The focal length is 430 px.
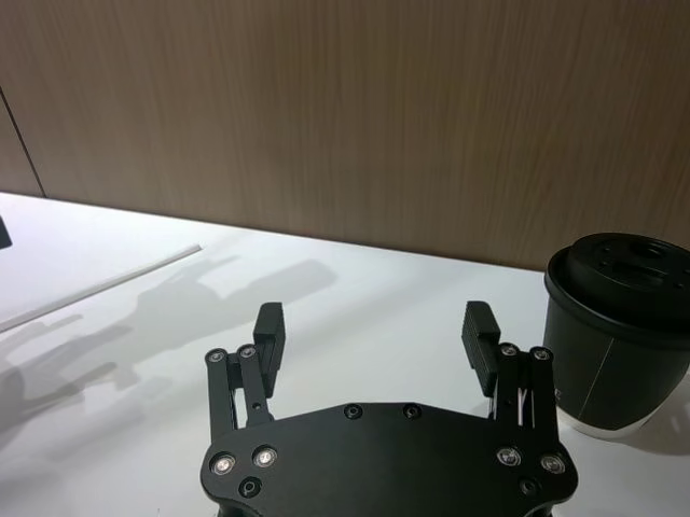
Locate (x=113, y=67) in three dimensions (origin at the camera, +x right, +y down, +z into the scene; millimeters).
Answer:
(-254, -208, 456)

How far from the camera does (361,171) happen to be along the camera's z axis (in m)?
0.421

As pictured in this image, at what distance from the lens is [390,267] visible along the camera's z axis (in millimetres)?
431

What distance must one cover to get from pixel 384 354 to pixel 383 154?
189 millimetres

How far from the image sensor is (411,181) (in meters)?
0.409

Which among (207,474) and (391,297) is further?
(391,297)

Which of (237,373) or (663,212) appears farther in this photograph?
(663,212)

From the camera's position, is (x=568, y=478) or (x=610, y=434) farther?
(x=610, y=434)

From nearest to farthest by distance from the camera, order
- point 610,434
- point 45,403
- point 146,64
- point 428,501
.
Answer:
1. point 428,501
2. point 610,434
3. point 45,403
4. point 146,64

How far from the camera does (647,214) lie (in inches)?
13.87

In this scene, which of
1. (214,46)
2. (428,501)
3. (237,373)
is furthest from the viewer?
(214,46)

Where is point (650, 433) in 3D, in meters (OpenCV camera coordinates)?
(0.189, 0.109, 0.261)

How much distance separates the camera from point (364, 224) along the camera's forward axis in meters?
0.451

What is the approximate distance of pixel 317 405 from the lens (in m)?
0.292

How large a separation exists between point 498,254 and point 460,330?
0.106 m

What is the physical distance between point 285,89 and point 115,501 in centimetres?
35.0

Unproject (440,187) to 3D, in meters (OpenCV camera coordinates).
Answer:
(0.088, -0.067, 0.402)

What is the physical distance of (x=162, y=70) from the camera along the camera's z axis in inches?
17.25

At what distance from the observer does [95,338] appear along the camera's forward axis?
347 millimetres

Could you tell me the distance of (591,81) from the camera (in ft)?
1.051

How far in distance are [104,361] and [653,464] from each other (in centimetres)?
37.8

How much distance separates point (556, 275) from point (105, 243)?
0.469 m

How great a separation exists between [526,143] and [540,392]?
0.275 metres
